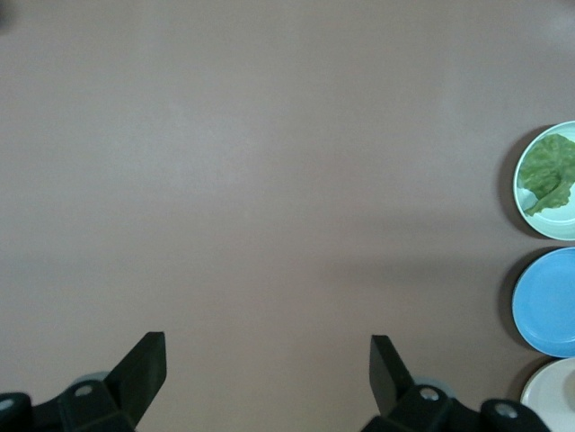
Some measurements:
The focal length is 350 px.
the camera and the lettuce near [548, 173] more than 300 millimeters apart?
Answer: Yes
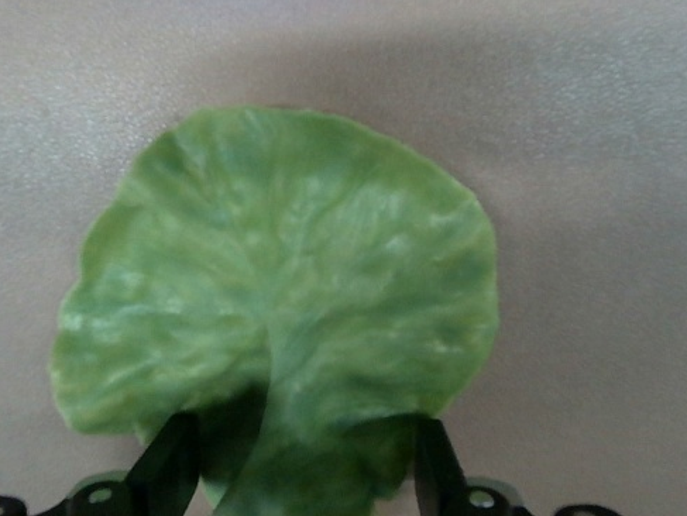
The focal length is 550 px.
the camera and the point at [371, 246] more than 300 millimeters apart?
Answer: No
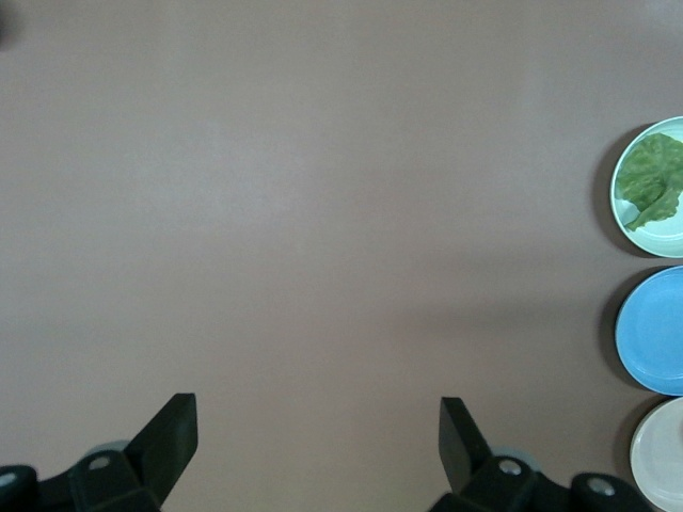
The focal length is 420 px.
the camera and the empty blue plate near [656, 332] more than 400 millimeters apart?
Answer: Yes
